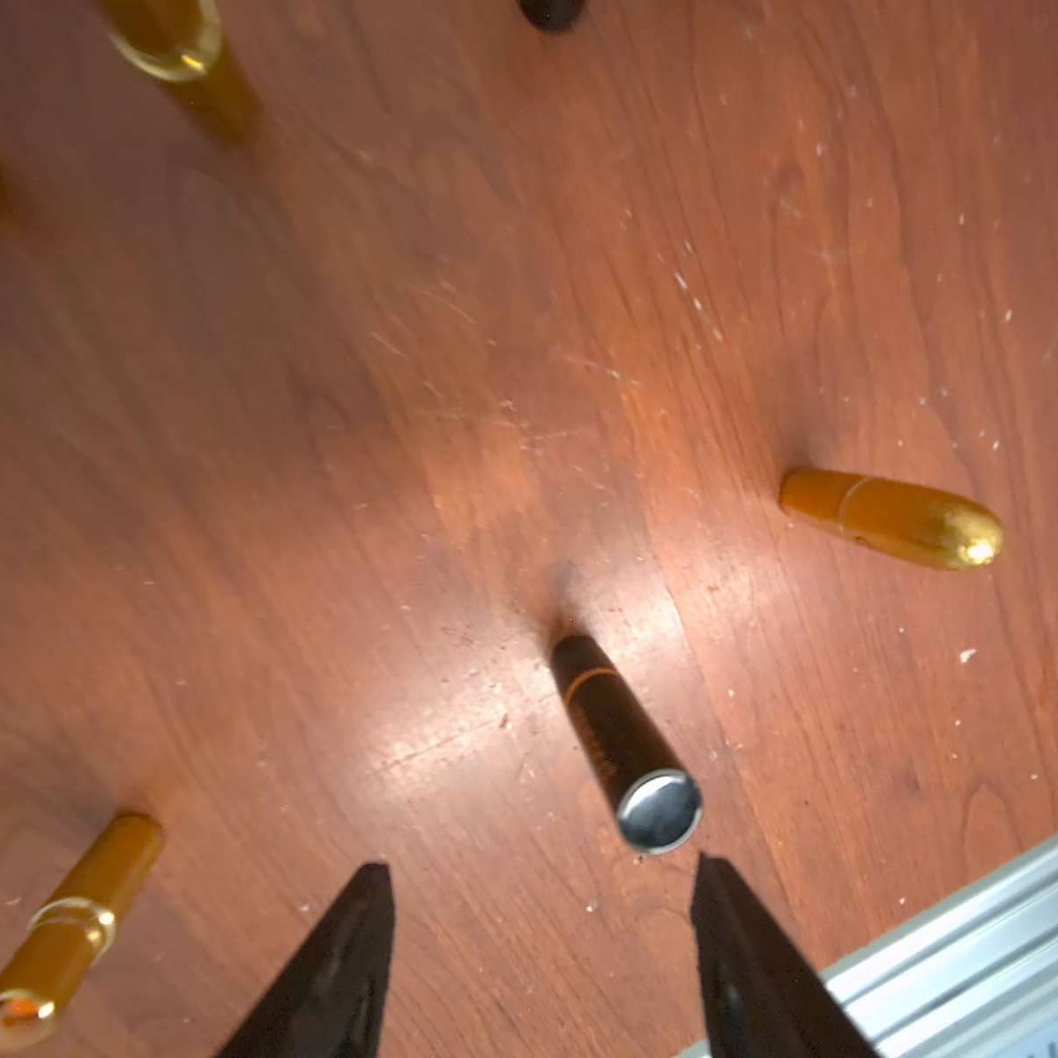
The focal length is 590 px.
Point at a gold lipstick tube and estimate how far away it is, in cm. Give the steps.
Pixel: (71, 931)
Edge pixels: (37, 912), (101, 955)
Size in the image = sqrt((101 - 37)^2 + (955 - 912)^2) = 77 px
Real size ≈ 2.0 cm
Distance = focal length * real size / size in the image = 590 * 2.0 / 77 = 15.3 cm
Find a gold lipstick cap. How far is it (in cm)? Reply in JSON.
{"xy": [912, 523], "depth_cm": 15.4}
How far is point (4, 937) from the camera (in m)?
0.19
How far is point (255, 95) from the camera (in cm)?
15.2
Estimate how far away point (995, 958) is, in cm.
27.9
